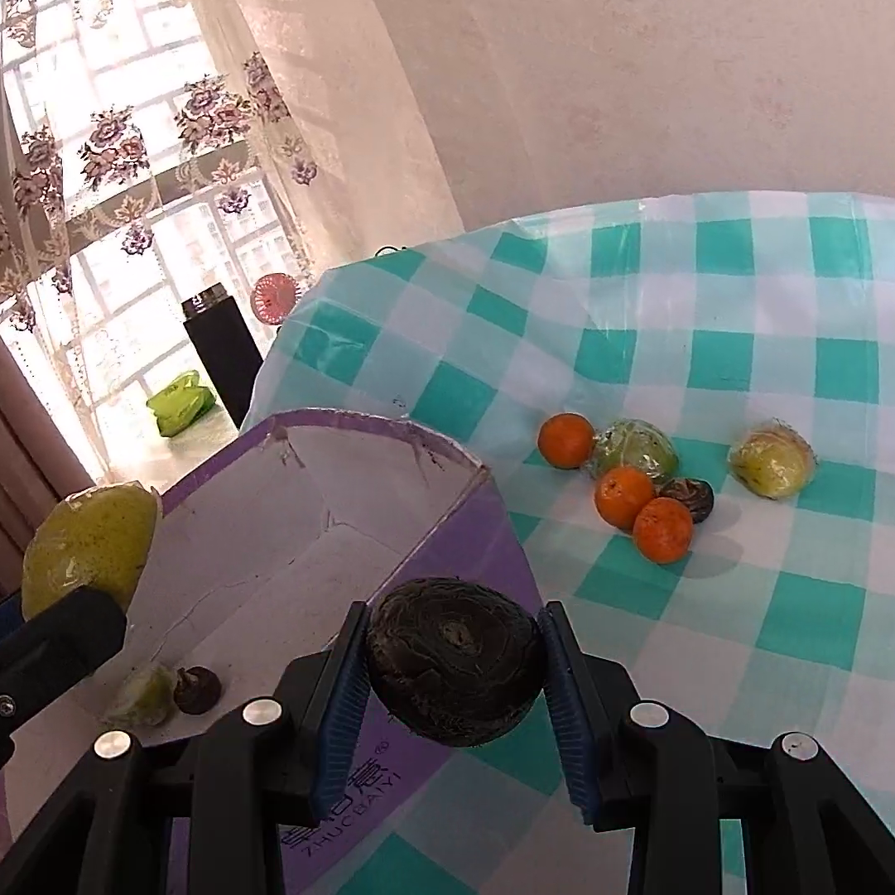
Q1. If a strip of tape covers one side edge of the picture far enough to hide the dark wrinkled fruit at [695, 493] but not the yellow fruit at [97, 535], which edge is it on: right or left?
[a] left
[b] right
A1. b

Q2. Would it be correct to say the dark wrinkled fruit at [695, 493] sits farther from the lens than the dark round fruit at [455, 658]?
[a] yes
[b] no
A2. a

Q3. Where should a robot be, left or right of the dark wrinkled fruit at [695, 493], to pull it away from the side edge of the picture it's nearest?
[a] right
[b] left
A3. b

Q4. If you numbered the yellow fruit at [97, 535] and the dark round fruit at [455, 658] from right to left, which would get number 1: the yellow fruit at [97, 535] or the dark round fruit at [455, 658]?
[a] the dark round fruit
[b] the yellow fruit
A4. a

